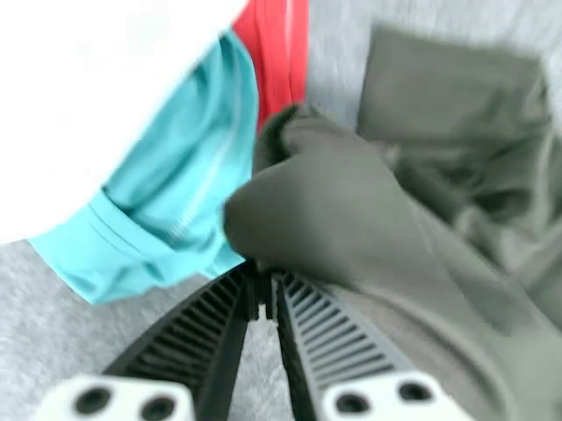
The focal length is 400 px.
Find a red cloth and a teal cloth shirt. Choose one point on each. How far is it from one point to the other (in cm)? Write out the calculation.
Red cloth: at (272, 26), depth ~ 22.6 cm
Teal cloth shirt: at (149, 232), depth ~ 20.0 cm
Offset in the image plane ~ 13.0 cm
Depth offset = 22.6 - 20.0 = 2.6 cm
Total distance = sqrt(offset in the image plane**2 + depth offset**2) = sqrt(13.0**2 + 2.6**2) = 13.3 cm
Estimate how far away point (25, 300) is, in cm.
23.3
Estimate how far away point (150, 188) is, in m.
0.202
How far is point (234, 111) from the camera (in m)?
0.212
